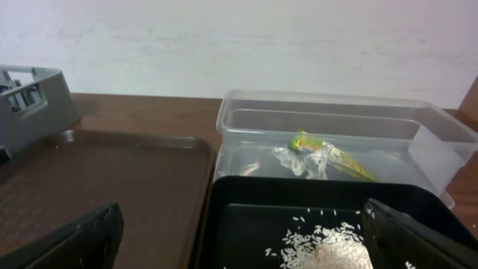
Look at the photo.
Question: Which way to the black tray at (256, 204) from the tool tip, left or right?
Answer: right

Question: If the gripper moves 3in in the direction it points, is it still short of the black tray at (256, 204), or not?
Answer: Yep.

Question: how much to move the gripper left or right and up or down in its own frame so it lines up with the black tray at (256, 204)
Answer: Right by 1.0in, down by 5.7in.

